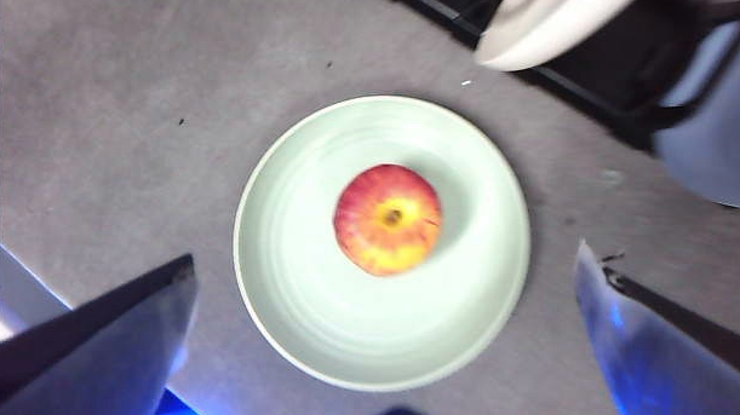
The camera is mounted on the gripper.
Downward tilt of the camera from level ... 80 degrees
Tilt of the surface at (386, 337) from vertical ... 83 degrees
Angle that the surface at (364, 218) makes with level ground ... 5 degrees
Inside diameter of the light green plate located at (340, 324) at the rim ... 191 mm
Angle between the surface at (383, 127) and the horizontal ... 41 degrees
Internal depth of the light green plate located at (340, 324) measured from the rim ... 23 mm
